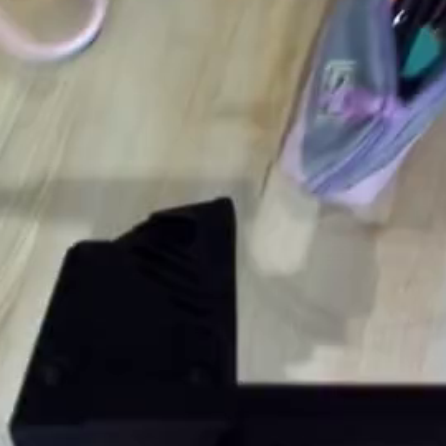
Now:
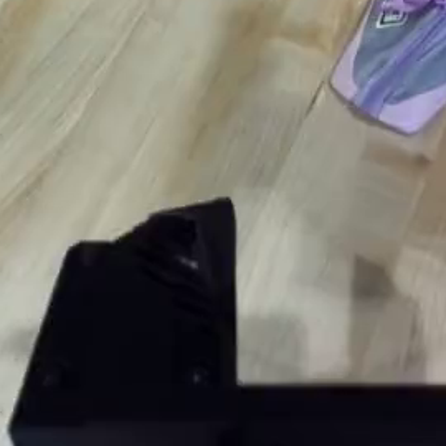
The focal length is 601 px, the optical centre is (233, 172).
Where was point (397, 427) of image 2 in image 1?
on the gripper
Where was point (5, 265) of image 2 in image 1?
out of view
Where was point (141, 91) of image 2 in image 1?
[90, 204]
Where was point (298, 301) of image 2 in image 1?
hidden
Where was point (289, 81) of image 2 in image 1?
[238, 166]
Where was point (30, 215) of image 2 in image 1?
[5, 356]
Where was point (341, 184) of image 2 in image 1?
[301, 266]
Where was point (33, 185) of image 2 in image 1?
[2, 325]
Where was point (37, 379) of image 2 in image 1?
on the gripper
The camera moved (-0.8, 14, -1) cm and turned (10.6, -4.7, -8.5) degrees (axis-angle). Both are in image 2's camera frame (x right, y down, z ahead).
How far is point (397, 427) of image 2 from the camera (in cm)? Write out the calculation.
Match in image 1: it moves with the camera, so can't triangulate
Depth ≈ 10.1 cm
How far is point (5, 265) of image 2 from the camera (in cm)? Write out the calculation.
Match in image 1: out of view, so can't triangulate
Depth ≈ 36.9 cm
